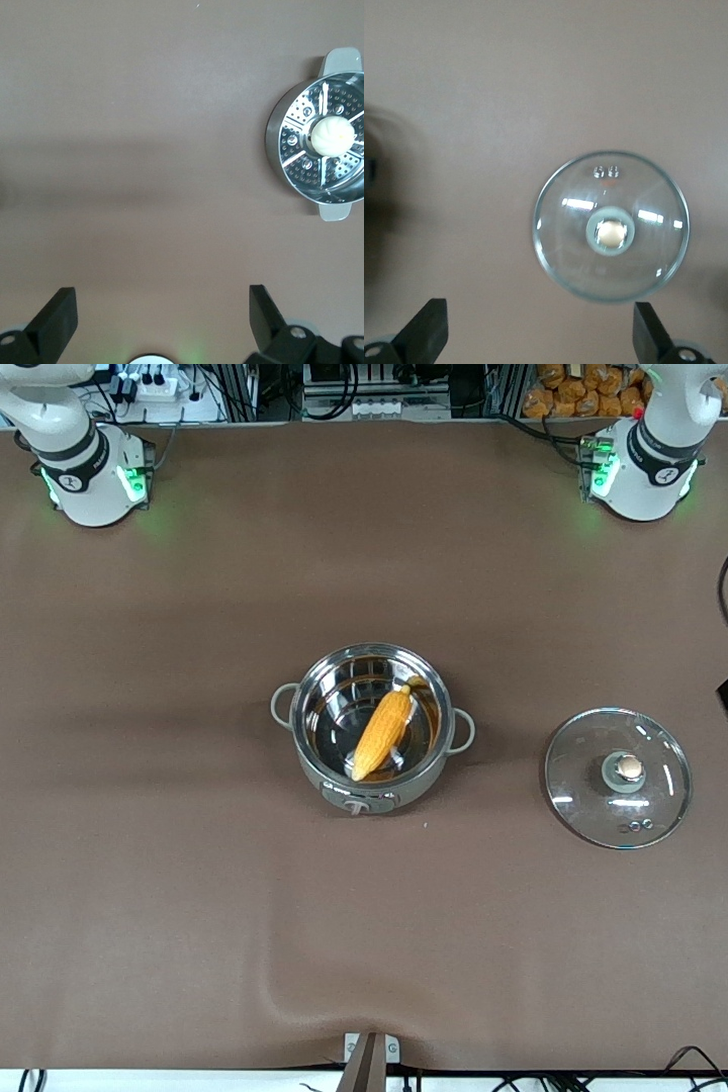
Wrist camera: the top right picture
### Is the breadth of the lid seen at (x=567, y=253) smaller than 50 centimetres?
Yes.

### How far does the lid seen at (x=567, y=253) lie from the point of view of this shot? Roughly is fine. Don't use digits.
Fifty-one centimetres.

